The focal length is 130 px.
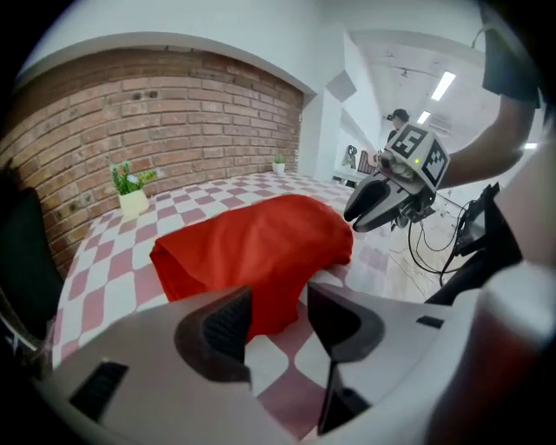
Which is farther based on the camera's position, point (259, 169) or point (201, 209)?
point (259, 169)

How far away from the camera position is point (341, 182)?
1508 mm

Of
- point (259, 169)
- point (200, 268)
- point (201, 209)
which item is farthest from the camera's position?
point (259, 169)

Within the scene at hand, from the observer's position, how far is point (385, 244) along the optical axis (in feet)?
0.905

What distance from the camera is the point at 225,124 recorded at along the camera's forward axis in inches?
22.97

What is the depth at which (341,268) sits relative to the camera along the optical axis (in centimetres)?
21.3

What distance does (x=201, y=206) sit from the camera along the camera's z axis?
1.277 feet

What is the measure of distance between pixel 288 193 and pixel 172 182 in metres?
0.555

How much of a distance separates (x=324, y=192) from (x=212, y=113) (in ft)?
2.265

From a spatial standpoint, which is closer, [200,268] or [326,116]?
[200,268]

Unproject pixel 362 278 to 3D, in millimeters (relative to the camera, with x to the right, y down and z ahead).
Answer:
(145, 99, 194)

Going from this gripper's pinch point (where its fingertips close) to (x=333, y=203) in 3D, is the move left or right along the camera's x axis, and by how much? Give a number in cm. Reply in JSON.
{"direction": "right", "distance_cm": 20.1}

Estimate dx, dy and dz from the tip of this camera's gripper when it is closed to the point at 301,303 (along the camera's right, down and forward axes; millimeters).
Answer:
(23, 58, 49)

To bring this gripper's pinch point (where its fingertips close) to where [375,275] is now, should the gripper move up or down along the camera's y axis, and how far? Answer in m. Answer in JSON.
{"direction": "down", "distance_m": 0.044}

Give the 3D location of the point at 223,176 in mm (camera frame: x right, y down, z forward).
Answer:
(-320, -261, 710)

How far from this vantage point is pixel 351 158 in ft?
6.846

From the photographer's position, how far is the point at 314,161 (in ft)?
3.480

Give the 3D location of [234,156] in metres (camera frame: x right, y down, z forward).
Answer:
(-0.263, -0.387, 0.705)

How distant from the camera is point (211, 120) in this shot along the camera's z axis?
1.712 feet

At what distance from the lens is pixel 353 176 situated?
1.305 metres

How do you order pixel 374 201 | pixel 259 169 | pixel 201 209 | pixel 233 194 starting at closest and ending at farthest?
pixel 374 201, pixel 201 209, pixel 233 194, pixel 259 169

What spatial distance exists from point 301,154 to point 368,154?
1.140 m

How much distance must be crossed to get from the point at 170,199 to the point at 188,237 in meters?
0.381

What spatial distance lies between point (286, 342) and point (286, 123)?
1179mm

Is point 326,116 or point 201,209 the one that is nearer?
point 201,209

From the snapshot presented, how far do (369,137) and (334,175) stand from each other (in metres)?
2.393

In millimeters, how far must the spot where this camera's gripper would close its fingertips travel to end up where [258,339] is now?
85
